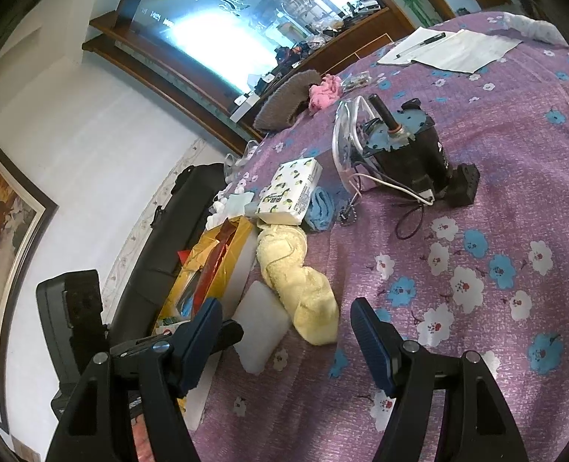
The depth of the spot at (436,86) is 21.2 centimeters.
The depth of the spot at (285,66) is 105.6 centimeters.
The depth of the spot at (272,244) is 20.8 centimeters.
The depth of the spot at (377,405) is 9.5 centimeters.
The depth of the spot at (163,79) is 129.8 centimeters.
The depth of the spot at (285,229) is 22.2 centimeters.
